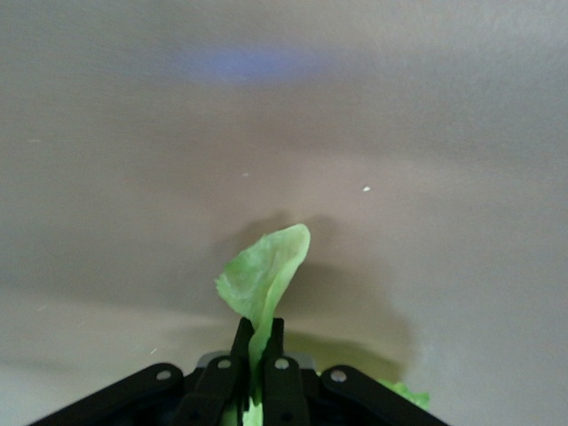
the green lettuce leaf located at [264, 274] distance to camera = 14.6 centimetres
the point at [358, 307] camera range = 16.8 centimetres
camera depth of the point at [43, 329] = 20.4 centimetres
